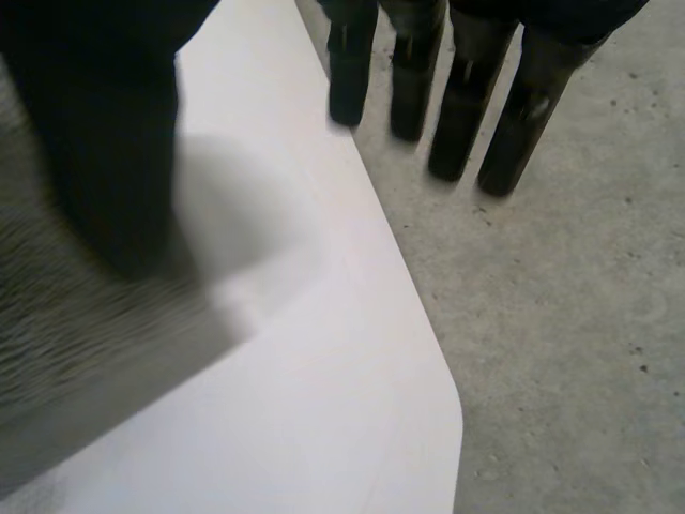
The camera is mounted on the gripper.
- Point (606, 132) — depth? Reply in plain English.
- I'd say 42.5 centimetres.
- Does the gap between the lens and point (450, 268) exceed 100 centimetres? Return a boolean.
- false
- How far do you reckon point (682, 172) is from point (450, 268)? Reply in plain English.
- 24.8 centimetres
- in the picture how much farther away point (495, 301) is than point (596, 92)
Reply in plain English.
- About 8.9 centimetres.
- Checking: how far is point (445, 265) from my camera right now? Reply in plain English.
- I'd estimate 51.9 centimetres.
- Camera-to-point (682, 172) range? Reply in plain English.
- Point (682, 172) sits about 41.0 centimetres away.
